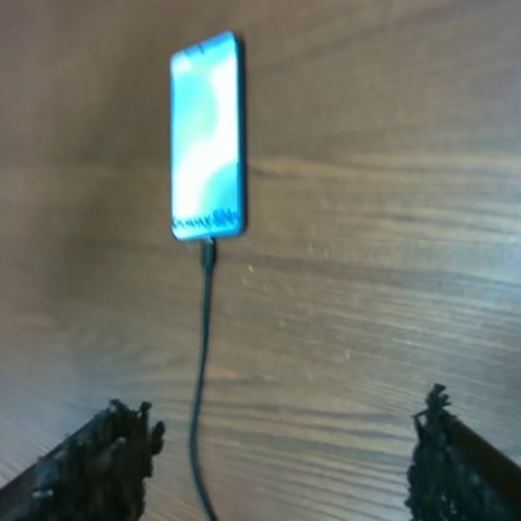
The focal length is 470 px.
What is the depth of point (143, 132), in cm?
43.5
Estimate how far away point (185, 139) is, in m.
0.39
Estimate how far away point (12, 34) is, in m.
0.58
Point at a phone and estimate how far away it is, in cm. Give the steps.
Pixel: (209, 161)
Endpoints: (205, 43), (208, 238)
Size in the image = sqrt((208 - 205)**2 + (238 - 43)**2) = 195 px
Physical size ~ 16.1 cm
Depth = focal length * physical size / size in the image = 470 * 16.1 / 195 = 38.8 cm
